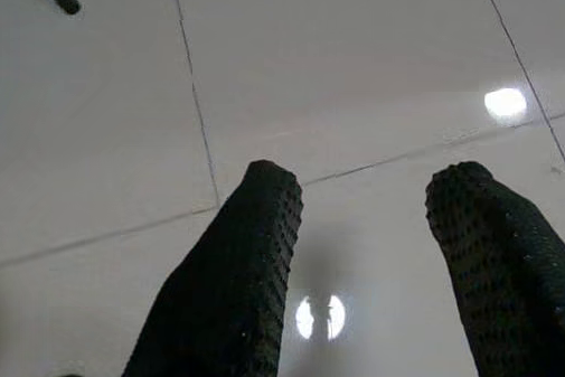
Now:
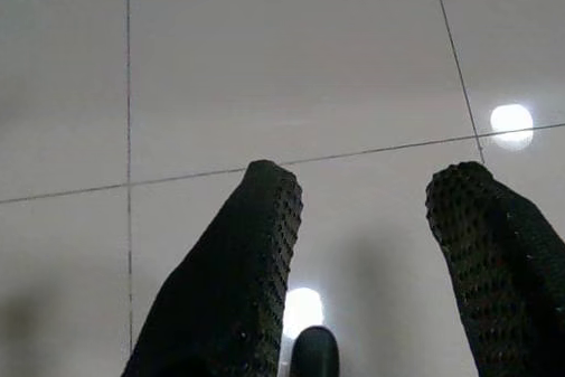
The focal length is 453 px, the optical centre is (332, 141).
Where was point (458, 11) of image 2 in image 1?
[505, 1]
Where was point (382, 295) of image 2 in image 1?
hidden
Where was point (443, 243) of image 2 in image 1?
on the gripper
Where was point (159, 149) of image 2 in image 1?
hidden
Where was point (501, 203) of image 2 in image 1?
on the gripper
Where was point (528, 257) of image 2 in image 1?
on the gripper
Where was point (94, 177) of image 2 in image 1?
[187, 203]
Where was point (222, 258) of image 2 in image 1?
on the gripper
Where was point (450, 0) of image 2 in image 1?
out of view
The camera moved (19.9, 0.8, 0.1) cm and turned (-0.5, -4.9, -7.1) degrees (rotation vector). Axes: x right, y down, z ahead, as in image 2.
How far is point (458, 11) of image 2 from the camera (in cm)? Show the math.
In image 1: (505, 1)
Lens distortion: small
With the camera's turn undone = (505, 1) rotated by (0.5, 4.9, 7.1) degrees = (569, 17)
Disparity in x = 569 - 458 = 111 px
Pixels from centre = 569 - 332 = 237 px
Depth = (focal length × move right - pixels from centre × move ahead) / disparity = (453 × 19.9 - 237 × 0.1) / 111 = (9014.7 - 23.7) / 111 = 8991 / 111 = 81.0 cm
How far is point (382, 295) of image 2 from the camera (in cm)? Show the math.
In image 1: hidden, so can't triangulate
Estimated depth ≈ 64.9 cm
